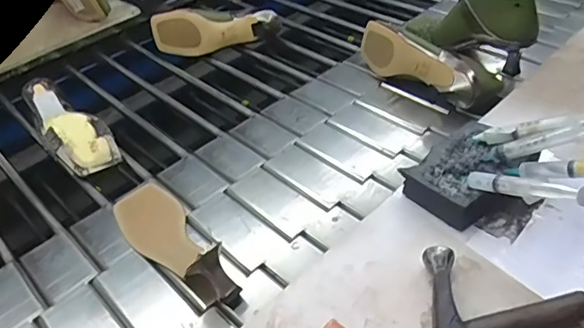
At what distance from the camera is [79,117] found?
0.720m

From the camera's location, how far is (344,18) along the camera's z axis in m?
1.036

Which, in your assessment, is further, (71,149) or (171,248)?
(71,149)

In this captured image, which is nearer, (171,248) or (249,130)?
(171,248)

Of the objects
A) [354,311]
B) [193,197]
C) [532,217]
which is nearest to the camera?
[354,311]

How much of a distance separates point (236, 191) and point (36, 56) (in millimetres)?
538

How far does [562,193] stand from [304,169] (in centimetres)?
34.0

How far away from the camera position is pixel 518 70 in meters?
0.805

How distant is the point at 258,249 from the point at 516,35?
0.511 meters

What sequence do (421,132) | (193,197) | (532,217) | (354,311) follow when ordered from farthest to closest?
(421,132) → (193,197) → (532,217) → (354,311)

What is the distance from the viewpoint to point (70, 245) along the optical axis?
0.603 m

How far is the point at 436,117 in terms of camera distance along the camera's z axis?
2.470 feet

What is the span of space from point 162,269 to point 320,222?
0.617 ft

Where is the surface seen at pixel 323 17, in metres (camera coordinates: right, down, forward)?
(0.065, -0.304, 1.045)

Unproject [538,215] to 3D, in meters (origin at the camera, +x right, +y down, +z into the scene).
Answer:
(0.247, 0.052, 0.504)

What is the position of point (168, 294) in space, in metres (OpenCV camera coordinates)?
(-0.132, 0.140, 0.540)

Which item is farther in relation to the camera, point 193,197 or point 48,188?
point 48,188

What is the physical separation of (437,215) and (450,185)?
3.3 centimetres

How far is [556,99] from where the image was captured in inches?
25.59

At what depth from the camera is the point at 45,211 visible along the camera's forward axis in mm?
650

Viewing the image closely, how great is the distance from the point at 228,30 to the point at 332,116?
0.282m

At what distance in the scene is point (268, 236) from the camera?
59.1 cm

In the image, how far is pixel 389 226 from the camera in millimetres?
507
